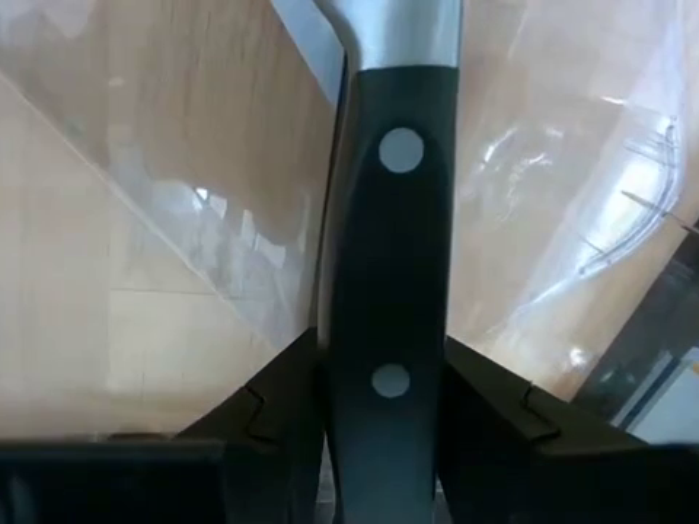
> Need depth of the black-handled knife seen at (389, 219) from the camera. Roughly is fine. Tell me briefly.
0.07 metres or so.
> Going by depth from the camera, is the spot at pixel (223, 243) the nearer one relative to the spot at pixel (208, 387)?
yes
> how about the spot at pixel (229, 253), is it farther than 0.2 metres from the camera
no
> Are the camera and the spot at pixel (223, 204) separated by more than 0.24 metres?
no
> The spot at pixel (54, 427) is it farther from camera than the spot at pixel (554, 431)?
yes
